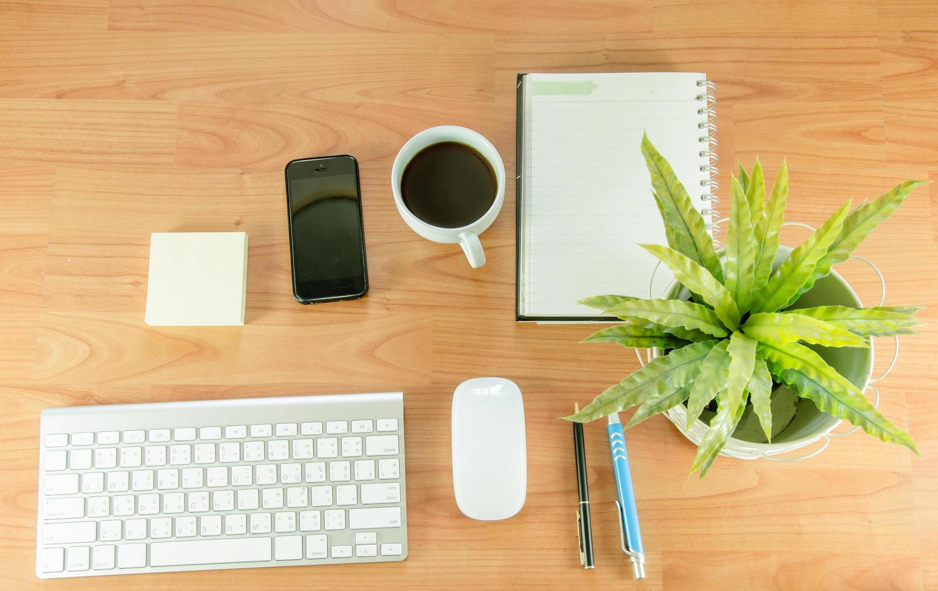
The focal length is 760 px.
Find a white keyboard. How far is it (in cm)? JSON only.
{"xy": [221, 485], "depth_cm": 59.9}
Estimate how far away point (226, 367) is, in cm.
63.1
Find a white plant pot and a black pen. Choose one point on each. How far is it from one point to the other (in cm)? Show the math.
White plant pot: pixel (806, 410), depth: about 53.0 cm
Black pen: pixel (584, 499), depth: about 59.7 cm
Gap in the image plane: about 16.5 cm
Depth gap = 59.7 - 53.0 = 6.7 cm
Distance = sqrt(gap in the image plane^2 + depth gap^2) = sqrt(16.5^2 + 6.7^2) = 17.8 cm
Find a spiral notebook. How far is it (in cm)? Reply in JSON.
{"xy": [602, 183], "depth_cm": 63.1}
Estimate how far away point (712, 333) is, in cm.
46.9
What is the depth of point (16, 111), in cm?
66.4
